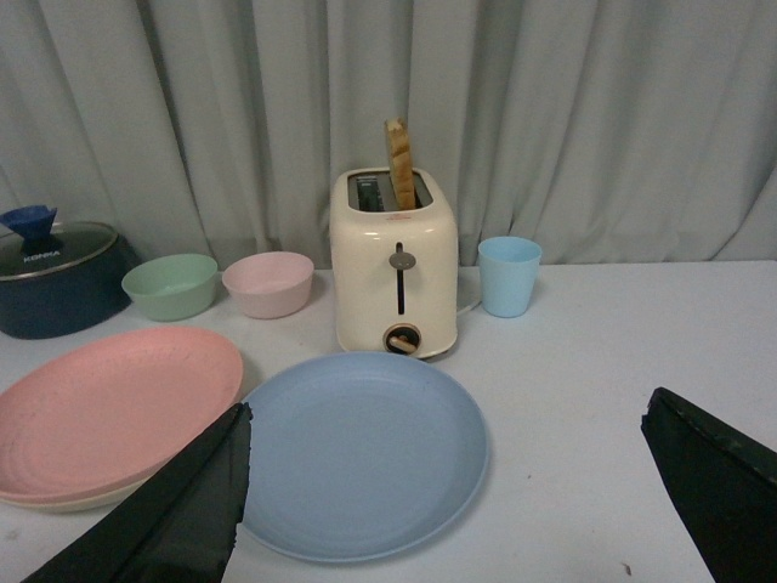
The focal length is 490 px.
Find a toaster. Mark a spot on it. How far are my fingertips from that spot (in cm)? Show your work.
Where the fingertips would meet: pixel (426, 406), depth ≈ 10.0 cm
Toaster: pixel (395, 258), depth ≈ 44.6 cm
Forward = object depth - fingertip depth = 44.6 - 10.0 = 34.6 cm
Right of the fingertips ≈ -0.2 cm
Down from the fingertips ≈ -5.9 cm
Straight-line distance = sqrt(forward^2 + right^2 + down^2) = sqrt(34.6^2 + (-0.2)^2 + (-5.9)^2) = 35.1 cm
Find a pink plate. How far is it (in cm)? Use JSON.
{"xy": [95, 419], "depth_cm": 46.1}
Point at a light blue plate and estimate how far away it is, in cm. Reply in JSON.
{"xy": [370, 442], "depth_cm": 42.8}
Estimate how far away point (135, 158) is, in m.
0.613
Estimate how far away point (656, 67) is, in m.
0.561
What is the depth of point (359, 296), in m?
0.483
